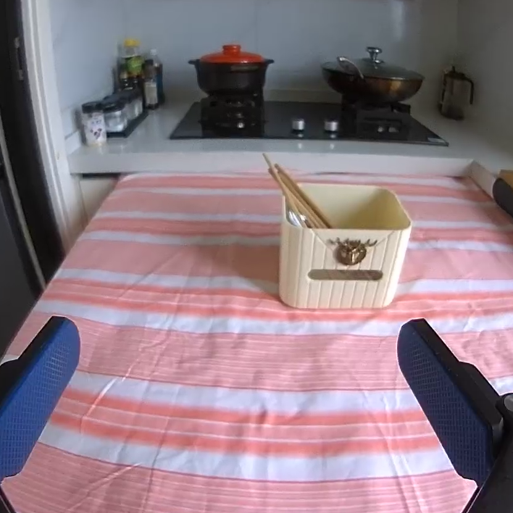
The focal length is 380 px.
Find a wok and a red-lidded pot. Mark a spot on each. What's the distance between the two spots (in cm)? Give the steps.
Wok: pixel (371, 81), depth ≈ 93.5 cm
Red-lidded pot: pixel (237, 72), depth ≈ 101.0 cm
Difference across the image ≈ 35.9 cm
Depth difference = 101.0 - 93.5 = 7.5 cm
Distance = sqrt(difference across the image^2 + depth difference^2) = sqrt(35.9^2 + 7.5^2) = 36.7 cm
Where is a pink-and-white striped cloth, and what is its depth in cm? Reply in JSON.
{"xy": [237, 448], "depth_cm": 31.6}
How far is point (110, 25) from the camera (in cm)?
110.8
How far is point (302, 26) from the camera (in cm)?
124.3
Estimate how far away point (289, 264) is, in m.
0.47
